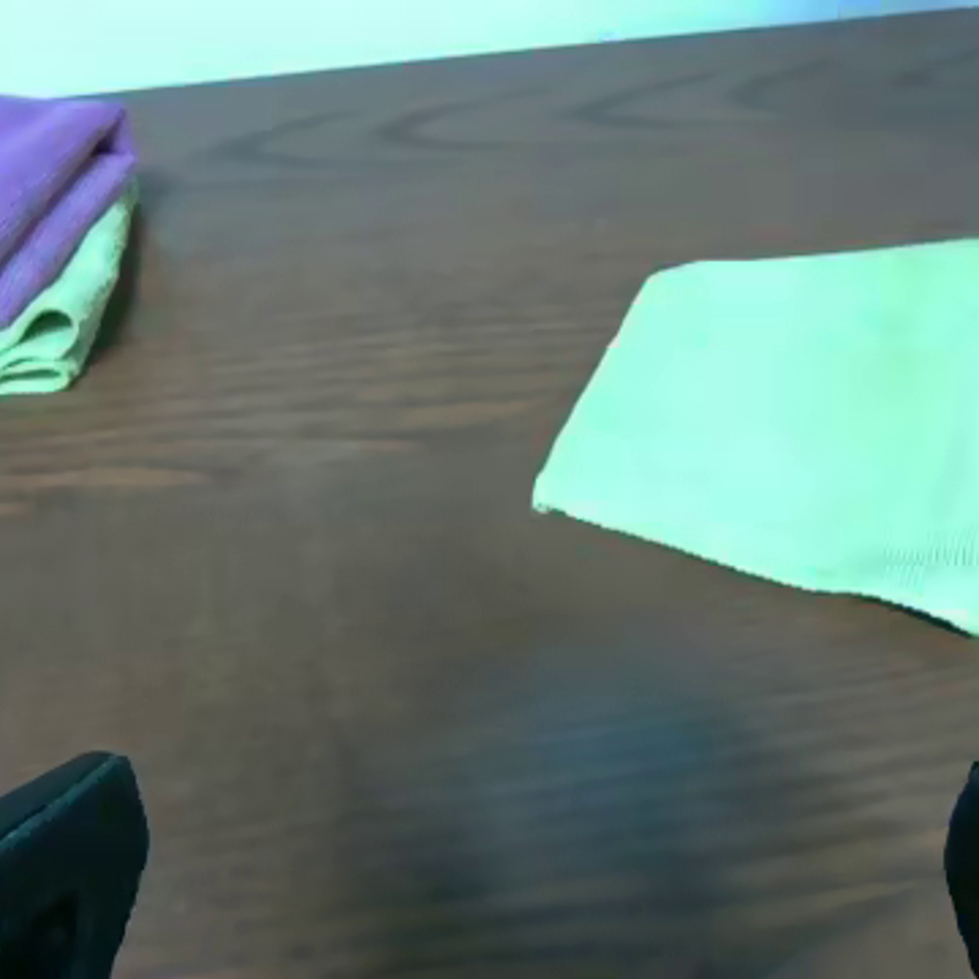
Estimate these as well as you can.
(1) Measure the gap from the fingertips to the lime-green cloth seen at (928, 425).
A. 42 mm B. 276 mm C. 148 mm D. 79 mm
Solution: B
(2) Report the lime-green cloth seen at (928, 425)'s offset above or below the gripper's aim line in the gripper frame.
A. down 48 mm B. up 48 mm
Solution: A
